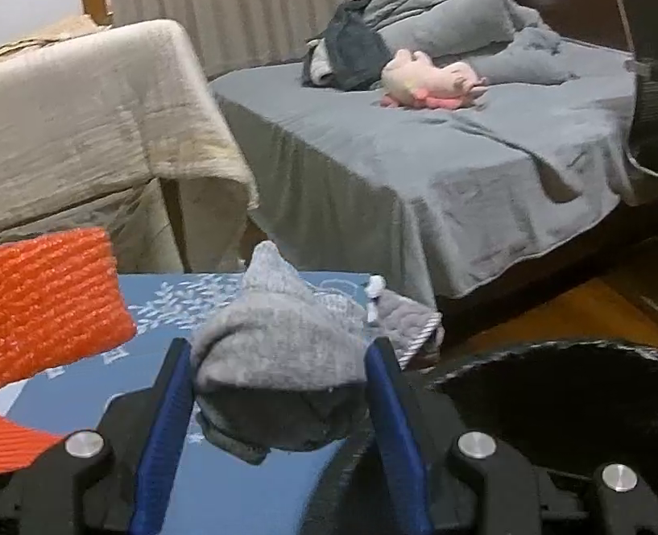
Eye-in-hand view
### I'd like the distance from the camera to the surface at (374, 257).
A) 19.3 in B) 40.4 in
B) 40.4 in

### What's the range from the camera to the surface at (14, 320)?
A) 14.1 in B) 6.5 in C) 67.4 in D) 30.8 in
B) 6.5 in

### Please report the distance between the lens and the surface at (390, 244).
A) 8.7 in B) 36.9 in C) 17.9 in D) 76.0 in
B) 36.9 in

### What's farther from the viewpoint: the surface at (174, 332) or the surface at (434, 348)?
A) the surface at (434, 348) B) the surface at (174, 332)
A) the surface at (434, 348)

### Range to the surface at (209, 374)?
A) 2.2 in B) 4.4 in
B) 4.4 in

